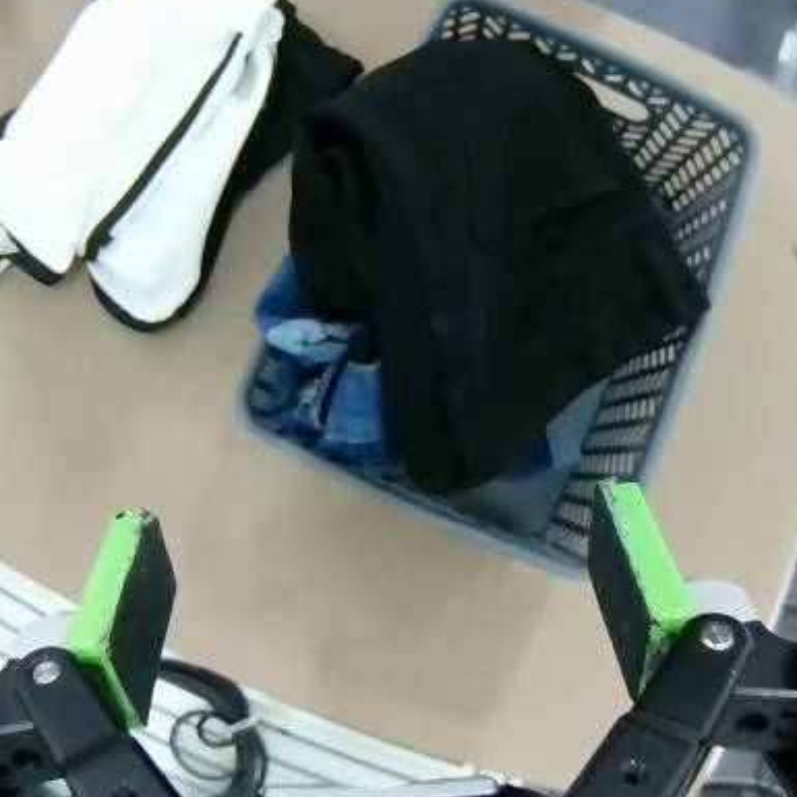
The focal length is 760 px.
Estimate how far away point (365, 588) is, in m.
0.49
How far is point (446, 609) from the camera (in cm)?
49.1
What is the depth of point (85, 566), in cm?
48.0
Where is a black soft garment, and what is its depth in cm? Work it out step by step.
Location: (477, 218)
Opposite edges: (375, 71), (570, 401)
Size in pixels = sqrt((570 - 375)^2 + (401 - 71)^2) = 383 px
Physical size: about 20.0 cm
Depth = focal length * physical size / size in pixels = 760 * 20.0 / 383 = 39.7 cm
